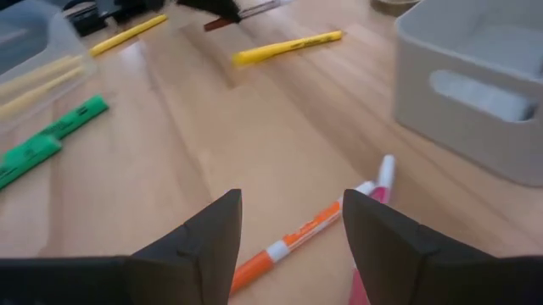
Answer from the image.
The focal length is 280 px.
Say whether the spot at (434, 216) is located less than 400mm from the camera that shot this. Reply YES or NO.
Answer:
YES.
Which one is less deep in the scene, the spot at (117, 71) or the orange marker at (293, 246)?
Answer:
Closer: the orange marker at (293, 246)
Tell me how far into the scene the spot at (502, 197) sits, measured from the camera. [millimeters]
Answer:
Close to 185mm.
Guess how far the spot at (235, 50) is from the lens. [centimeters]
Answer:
Around 36.0cm.
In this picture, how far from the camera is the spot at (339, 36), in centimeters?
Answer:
Its depth is about 32.7cm.
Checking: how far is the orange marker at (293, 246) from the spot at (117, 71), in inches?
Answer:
roughly 14.0in
